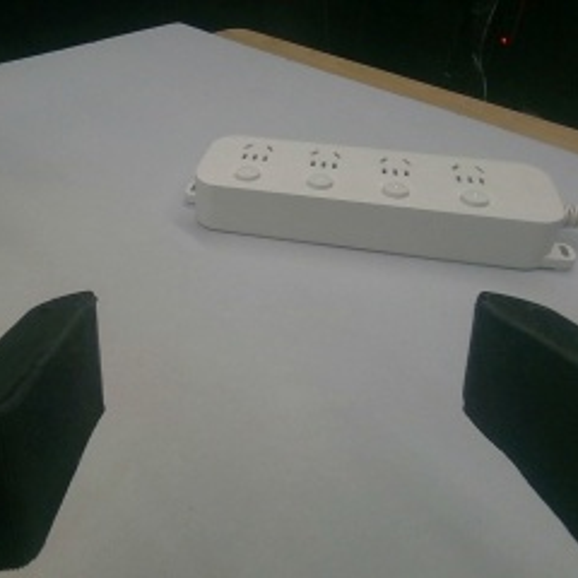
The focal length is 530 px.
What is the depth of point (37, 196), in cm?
34.8
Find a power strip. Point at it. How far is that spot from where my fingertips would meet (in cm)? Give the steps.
Where the fingertips would meet: at (267, 319), depth ≈ 11.2 cm
Power strip: at (393, 201), depth ≈ 28.1 cm
Ahead = object depth − fingertip depth = 28.1 − 11.2 = 16.9 cm
Right of the fingertips ≈ 8.1 cm
Down from the fingertips ≈ -5.4 cm
Distance = √(ahead² + right² + down²) = √(16.9² + 8.1² + (-5.4)²) = 19.5 cm
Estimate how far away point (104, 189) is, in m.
0.355
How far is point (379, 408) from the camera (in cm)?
21.7
